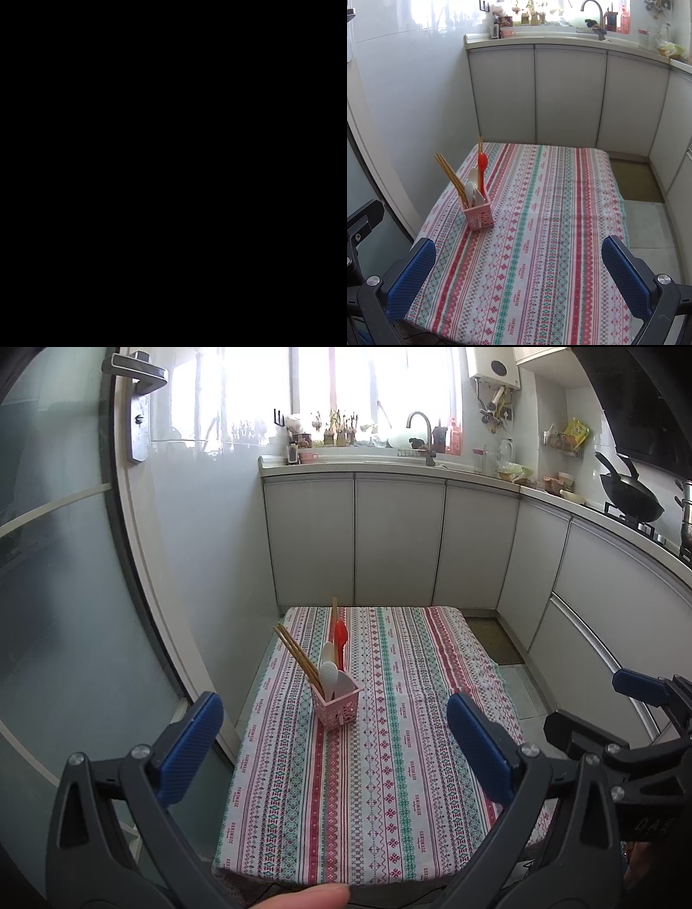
Question: Please give distance of the bench run white cabinets at (397, 541) from the pink utensil holder at (337, 708).
A: 920 mm
B: 448 mm
Answer: A

Question: how far away is the spot at pixel (345, 398) from the camera in this shot
A: 1852 mm
B: 2718 mm
C: 3989 mm
D: 1262 mm
Answer: D

Question: i need the depth for the red spoon at (341, 637)
A: 824 mm
B: 490 mm
Answer: B

Question: Find which of the sink faucet at (431, 449) and the pink utensil holder at (337, 708) lies farther from the camera.
A: the pink utensil holder
B: the sink faucet
Answer: B

Question: What distance separates the bench run white cabinets at (397, 541) from the camera?
A: 2417 mm
B: 5044 mm
C: 1159 mm
D: 555 mm
Answer: C

Question: Tell me the distance from the viewpoint to the spot at pixel (260, 762).
A: 427 mm
B: 292 mm
Answer: A

Question: Quick check: how far is the spot at pixel (260, 762) from the sink faucet at (431, 449)?
A: 1633 mm
B: 381 mm
C: 618 mm
D: 1005 mm
Answer: A

Question: In this picture, how far from the camera is the spot at pixel (452, 555)?
A: 736 mm
B: 1916 mm
C: 456 mm
D: 1187 mm
Answer: D

